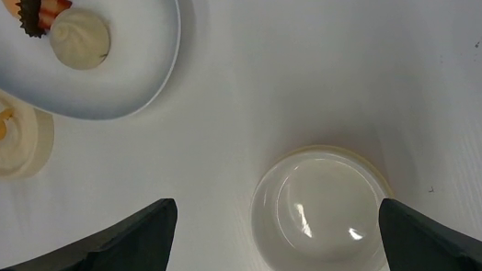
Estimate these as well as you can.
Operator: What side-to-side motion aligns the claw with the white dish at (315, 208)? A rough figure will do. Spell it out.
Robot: Right: thirty-three millimetres.
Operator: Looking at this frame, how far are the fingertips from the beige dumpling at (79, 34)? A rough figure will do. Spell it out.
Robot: Three hundred four millimetres.
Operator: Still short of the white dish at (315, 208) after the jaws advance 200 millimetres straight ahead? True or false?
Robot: False.
